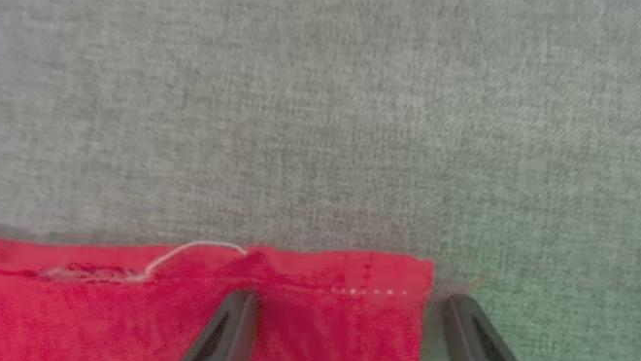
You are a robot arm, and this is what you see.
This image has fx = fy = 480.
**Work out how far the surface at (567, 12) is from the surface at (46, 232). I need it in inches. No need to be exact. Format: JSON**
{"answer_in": 5}

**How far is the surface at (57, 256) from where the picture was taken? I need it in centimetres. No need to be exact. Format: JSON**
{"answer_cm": 11}

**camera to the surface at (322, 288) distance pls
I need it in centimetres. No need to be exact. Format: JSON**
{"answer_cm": 10}

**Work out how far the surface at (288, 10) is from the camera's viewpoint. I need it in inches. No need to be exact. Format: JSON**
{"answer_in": 5}

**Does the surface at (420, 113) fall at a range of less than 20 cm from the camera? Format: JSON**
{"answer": true}

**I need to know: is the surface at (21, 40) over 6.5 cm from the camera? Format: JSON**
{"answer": true}

